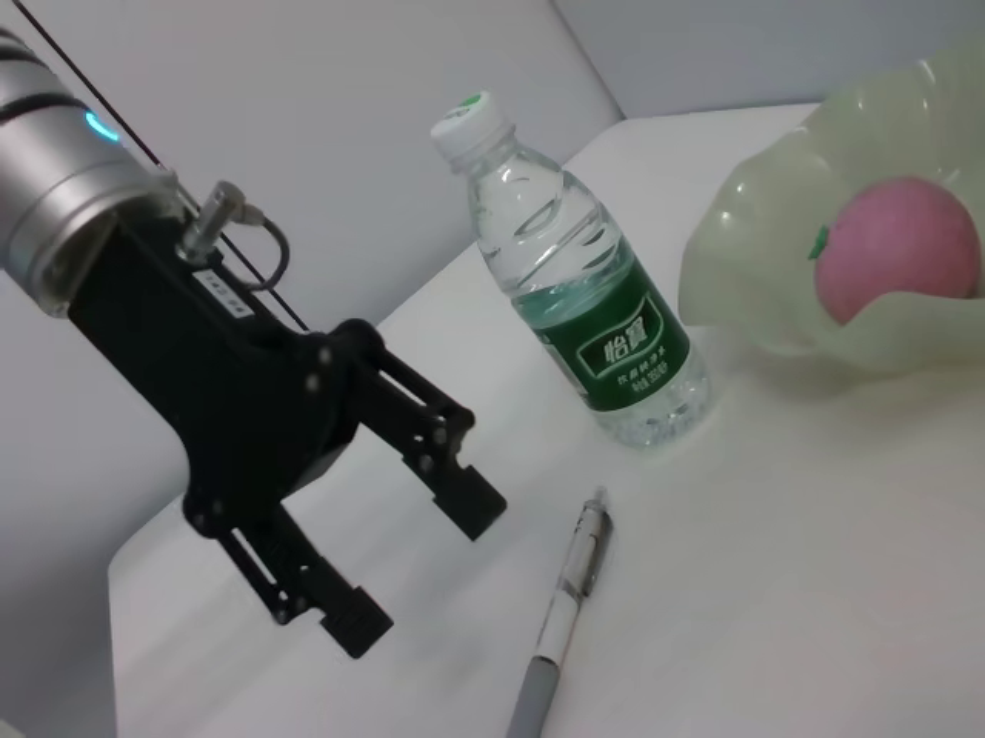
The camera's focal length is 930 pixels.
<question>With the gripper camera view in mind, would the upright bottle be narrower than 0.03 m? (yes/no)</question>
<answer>No.</answer>
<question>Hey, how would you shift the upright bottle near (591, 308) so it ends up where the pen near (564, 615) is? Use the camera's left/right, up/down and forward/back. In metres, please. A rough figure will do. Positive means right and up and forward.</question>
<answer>-0.01, -0.13, -0.02</answer>
